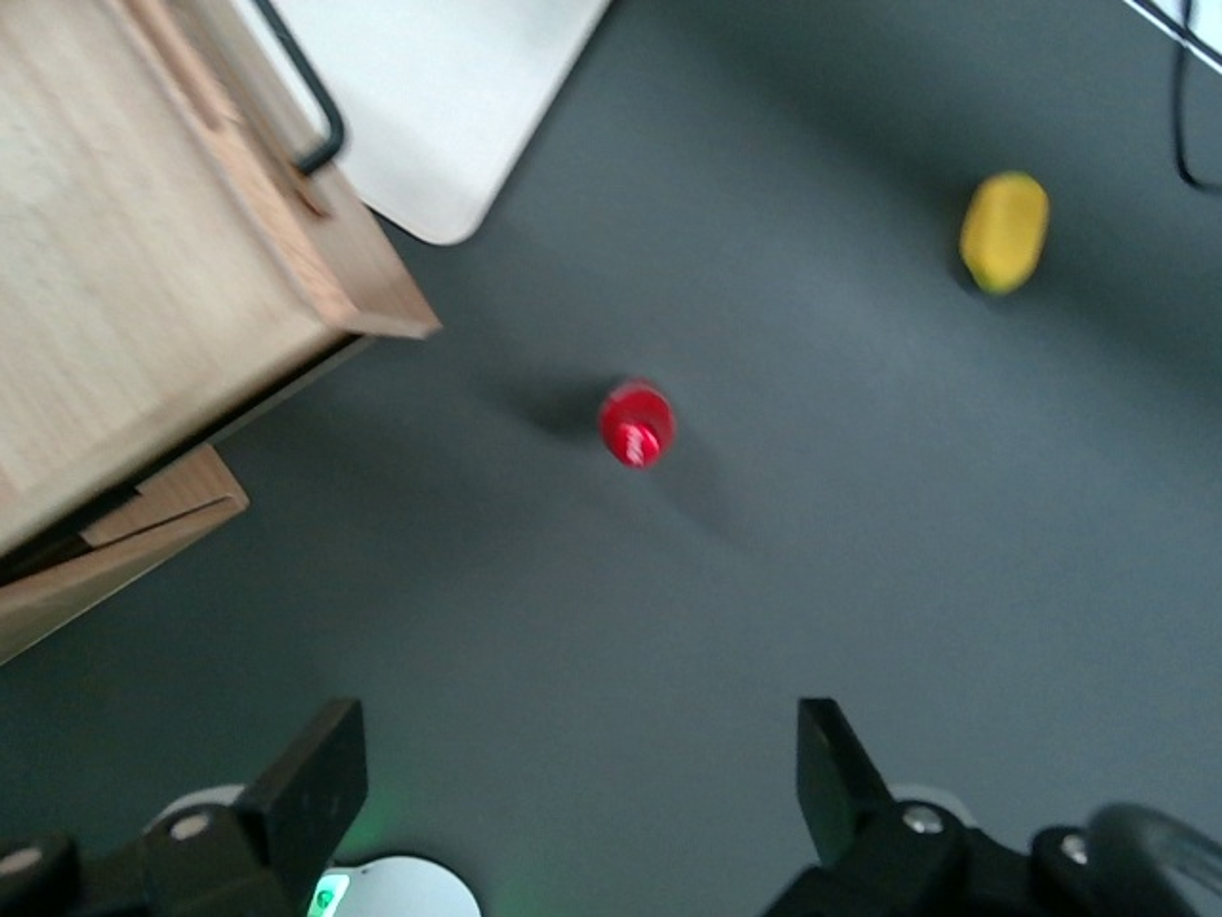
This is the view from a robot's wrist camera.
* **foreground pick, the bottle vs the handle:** the handle
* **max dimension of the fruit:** 90 millimeters
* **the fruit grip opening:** 62 millimeters
